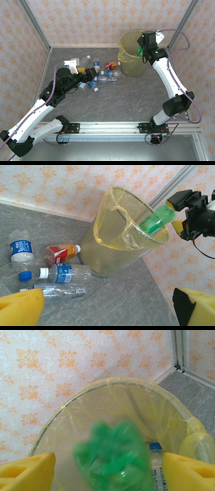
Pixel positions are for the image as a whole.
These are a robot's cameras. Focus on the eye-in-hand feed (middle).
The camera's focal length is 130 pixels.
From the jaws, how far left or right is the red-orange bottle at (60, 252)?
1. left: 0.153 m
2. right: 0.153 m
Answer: 1.
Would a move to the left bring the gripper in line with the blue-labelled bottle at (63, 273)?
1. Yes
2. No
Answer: 1.
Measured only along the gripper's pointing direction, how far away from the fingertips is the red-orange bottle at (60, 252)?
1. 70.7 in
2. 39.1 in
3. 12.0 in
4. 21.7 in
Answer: 3.
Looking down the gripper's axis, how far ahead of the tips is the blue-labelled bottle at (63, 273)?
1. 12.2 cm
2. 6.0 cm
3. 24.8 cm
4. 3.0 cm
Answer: 3.
